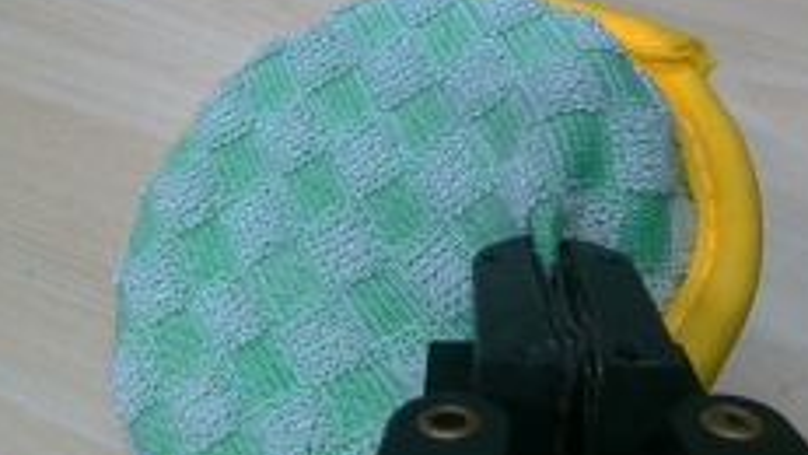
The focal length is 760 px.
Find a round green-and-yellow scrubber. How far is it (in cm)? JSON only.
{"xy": [480, 113], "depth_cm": 12.3}
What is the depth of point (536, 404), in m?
0.078
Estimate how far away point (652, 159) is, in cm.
12.2
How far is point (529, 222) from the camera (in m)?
0.115
